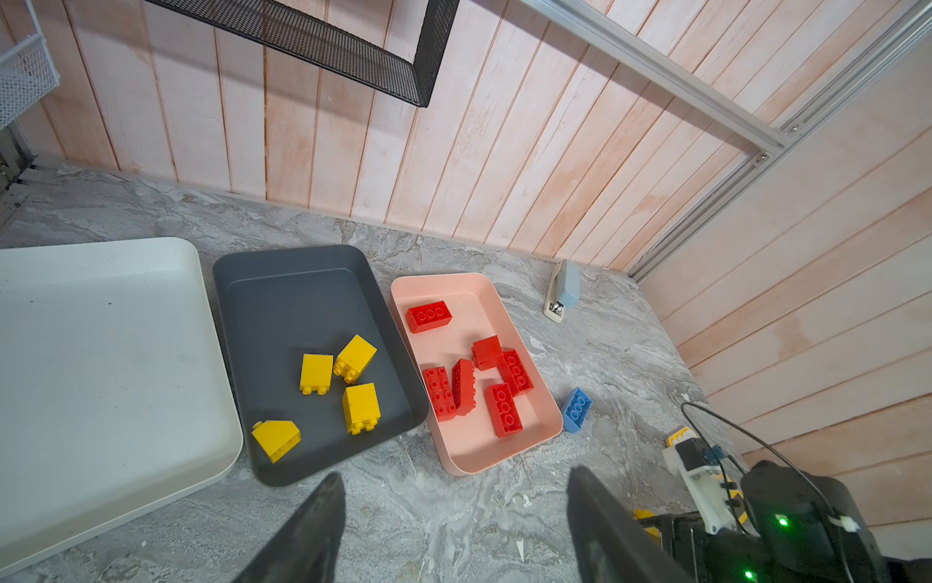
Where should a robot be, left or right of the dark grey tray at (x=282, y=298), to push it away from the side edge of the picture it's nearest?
Left

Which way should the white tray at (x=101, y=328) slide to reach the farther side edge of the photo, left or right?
Right

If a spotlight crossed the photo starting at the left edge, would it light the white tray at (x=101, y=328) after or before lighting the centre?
Before

